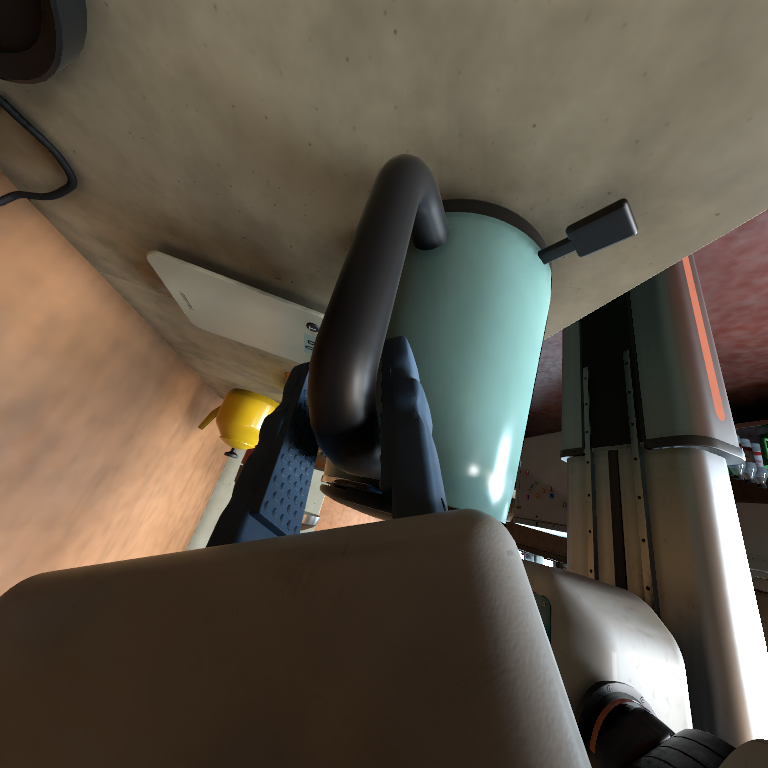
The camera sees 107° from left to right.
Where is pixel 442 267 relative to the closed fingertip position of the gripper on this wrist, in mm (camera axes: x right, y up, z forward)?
(34, 59, 36)

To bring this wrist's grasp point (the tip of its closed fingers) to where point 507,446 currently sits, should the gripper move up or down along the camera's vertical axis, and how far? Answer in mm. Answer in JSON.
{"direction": "down", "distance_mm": 46}

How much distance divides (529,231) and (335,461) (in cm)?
19.5

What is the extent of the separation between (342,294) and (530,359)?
0.133 m

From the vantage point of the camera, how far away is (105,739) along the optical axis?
0.138 feet

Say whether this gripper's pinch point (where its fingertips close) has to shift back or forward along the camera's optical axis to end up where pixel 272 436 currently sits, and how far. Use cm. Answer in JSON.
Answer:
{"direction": "back", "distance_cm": 3.5}

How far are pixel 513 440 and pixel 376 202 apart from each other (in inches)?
5.39

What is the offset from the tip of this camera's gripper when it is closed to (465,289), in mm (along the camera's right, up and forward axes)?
(46, 43, 29)

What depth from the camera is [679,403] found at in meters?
0.433

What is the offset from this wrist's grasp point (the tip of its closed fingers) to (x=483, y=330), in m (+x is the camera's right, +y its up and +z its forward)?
(0.054, 0.018, 0.023)

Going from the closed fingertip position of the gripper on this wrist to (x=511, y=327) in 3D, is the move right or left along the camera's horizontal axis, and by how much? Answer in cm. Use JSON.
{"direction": "right", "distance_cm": 7.3}

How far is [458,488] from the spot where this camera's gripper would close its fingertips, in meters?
0.071

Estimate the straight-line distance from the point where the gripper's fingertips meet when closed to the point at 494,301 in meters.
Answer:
0.078

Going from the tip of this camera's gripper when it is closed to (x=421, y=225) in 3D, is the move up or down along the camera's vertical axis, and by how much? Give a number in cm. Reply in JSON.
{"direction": "up", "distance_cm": 7.8}

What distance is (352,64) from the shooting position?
0.146 meters

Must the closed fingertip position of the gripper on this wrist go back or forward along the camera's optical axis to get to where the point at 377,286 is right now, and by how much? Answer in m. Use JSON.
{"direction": "back", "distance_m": 0.037}

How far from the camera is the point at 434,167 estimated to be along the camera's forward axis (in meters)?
0.180

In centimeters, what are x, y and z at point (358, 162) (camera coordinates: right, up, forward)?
(-1.7, 14.8, 18.9)

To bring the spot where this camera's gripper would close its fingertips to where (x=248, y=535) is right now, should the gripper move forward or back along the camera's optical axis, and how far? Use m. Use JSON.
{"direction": "back", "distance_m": 0.059}

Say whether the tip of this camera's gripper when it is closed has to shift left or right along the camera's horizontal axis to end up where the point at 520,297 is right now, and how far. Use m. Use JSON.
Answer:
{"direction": "right", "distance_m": 0.082}
